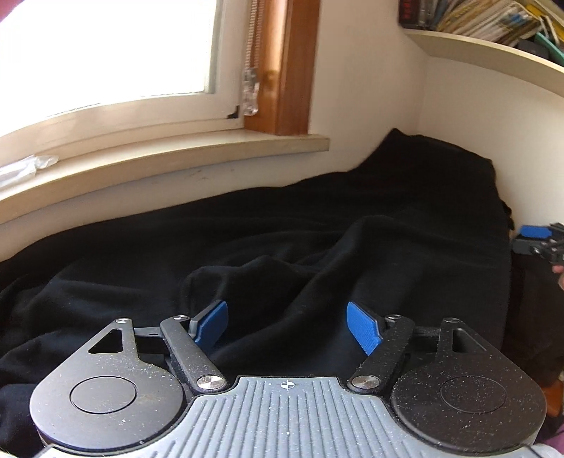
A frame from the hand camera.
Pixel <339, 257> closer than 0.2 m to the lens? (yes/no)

no

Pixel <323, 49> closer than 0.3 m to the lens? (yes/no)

no

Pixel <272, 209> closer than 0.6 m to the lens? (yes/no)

yes

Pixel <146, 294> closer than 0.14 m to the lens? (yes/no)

no

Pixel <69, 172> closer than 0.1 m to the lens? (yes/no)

no

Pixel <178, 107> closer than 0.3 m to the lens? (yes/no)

no

